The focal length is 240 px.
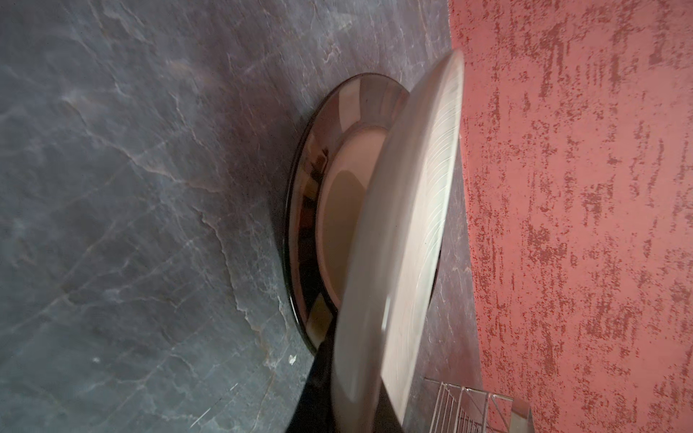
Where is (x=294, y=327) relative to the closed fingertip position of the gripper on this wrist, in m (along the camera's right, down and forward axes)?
(-0.033, 0.020, 0.071)

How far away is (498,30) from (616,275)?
1.266 ft

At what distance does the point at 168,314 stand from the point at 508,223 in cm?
50.0

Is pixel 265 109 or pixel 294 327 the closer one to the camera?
pixel 265 109

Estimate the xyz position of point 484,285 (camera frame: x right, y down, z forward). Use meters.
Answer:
(0.298, 0.139, 0.514)

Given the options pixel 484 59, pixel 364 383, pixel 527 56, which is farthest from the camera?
pixel 484 59

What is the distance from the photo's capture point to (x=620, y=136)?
0.314m

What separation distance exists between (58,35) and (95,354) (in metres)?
0.110

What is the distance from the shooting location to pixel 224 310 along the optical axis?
131 mm

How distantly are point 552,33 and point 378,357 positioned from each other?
44.8 centimetres

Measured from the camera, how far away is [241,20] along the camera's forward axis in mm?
132

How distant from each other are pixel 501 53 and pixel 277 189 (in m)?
0.400

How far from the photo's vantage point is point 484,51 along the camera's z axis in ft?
1.209

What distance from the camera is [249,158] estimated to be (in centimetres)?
13.8

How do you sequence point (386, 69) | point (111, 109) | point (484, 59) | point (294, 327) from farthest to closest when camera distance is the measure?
point (484, 59)
point (386, 69)
point (294, 327)
point (111, 109)

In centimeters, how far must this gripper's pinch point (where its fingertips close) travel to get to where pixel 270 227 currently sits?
8.3

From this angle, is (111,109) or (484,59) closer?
(111,109)

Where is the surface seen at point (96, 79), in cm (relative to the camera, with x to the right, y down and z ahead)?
(-9.4, -4.8, 9.2)

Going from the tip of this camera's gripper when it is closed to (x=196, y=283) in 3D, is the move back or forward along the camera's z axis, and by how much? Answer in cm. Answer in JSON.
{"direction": "forward", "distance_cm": 2.6}

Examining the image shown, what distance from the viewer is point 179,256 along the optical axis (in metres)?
0.114

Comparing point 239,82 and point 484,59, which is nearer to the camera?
point 239,82

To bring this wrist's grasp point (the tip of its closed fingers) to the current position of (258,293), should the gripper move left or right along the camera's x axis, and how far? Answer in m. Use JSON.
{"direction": "left", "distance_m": 0.050}

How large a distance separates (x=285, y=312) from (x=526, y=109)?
1.399 feet

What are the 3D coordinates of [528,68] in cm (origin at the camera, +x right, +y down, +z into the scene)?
(26.3, -19.5, 34.6)

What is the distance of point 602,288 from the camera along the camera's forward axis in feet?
1.265

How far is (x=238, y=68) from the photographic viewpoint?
0.132 meters

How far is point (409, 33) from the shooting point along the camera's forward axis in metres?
0.271
